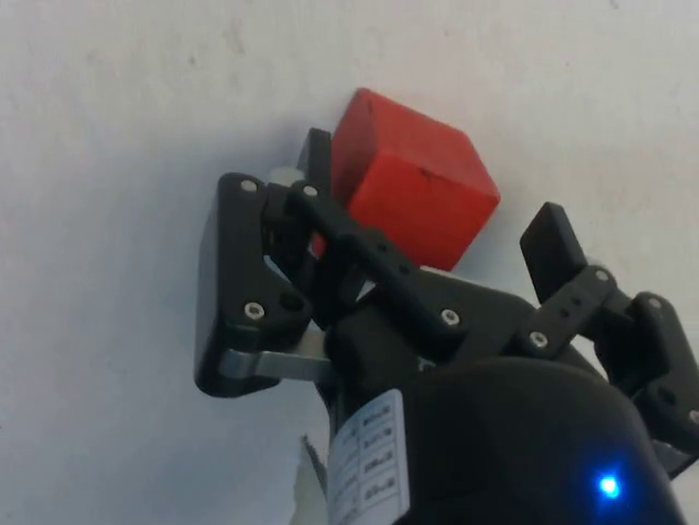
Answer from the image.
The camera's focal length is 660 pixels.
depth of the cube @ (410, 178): 21.2cm.
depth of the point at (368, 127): 22.5cm.
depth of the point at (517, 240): 30.0cm.
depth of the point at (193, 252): 27.9cm.
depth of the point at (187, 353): 31.5cm.
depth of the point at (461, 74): 24.6cm.
